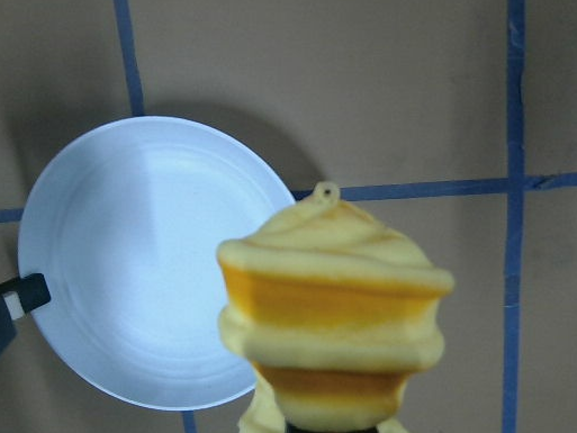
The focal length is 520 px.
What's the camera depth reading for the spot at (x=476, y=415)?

0.382 m

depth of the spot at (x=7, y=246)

0.408 m

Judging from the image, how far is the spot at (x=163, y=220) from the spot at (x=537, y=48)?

0.268 m

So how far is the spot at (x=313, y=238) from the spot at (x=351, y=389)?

0.037 m

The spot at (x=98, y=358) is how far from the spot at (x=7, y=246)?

0.115 m

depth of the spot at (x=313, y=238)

0.129 m

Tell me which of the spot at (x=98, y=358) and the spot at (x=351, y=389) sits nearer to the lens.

the spot at (x=351, y=389)

